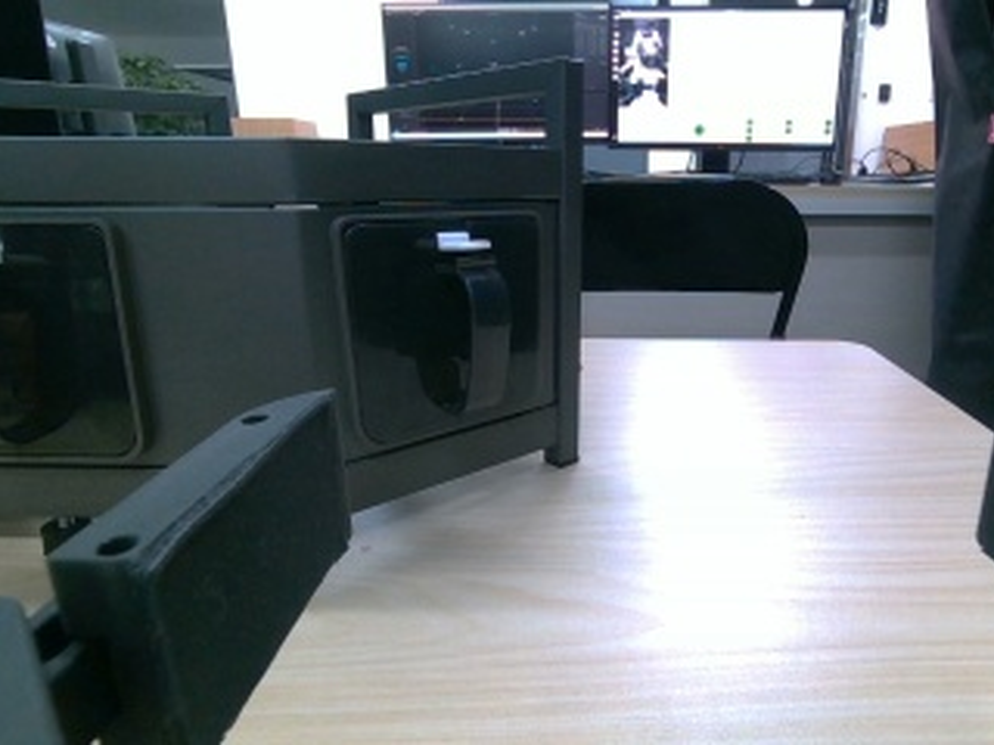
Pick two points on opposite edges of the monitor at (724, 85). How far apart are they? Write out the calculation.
Real size ≈ 60.5 cm
Opposite edges: (613, 85), (846, 85)
Size in pixels = 846 − 613 = 233 px
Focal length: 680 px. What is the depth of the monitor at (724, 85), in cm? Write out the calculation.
Distance = focal length × real size / size in pixels = 680 × 60.5 / 233 = 176.6 cm
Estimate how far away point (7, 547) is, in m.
0.18
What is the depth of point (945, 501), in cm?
19.9
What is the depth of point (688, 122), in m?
1.81
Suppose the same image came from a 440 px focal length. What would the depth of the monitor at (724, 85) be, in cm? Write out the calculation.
Distance = focal length × real size / size in pixels = 440 × 60.5 / 233 = 114.2 cm
